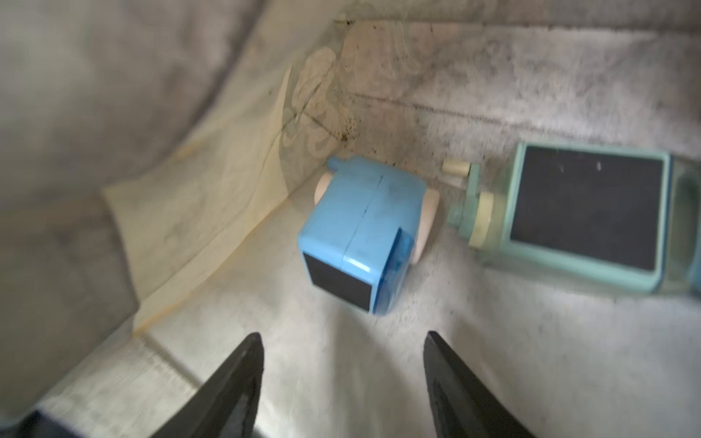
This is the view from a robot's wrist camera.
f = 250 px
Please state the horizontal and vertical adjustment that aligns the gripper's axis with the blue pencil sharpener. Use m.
right: 0.008, up: 0.028
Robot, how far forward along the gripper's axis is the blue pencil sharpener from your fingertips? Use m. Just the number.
0.038
